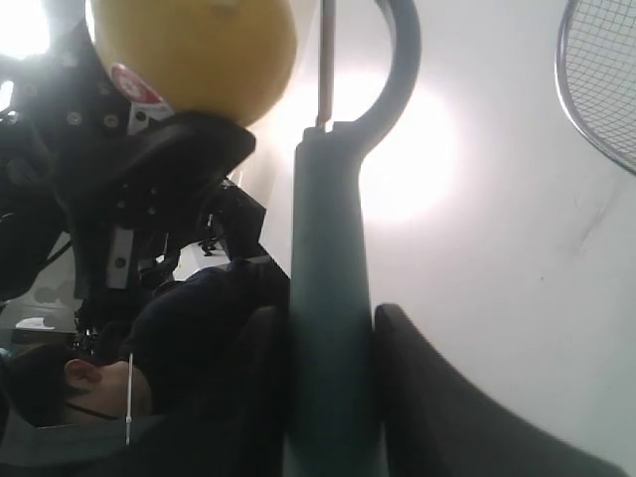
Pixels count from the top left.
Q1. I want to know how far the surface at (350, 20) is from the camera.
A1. 32.7 in

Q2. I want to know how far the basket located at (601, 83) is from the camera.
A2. 15.3 in

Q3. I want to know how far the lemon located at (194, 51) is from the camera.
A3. 5.3 in

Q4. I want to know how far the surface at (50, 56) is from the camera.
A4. 7.6 in

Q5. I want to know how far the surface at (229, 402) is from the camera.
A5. 2.9 in

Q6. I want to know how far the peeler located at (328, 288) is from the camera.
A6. 4.2 in

